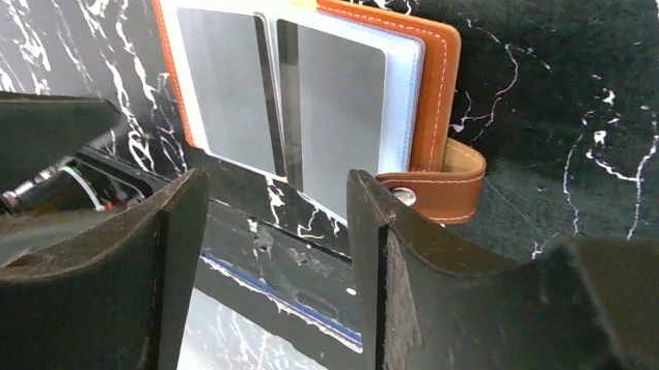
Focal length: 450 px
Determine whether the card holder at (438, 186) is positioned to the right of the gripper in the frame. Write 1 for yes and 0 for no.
1

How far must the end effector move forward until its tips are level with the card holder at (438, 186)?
6 mm in the pointing direction.

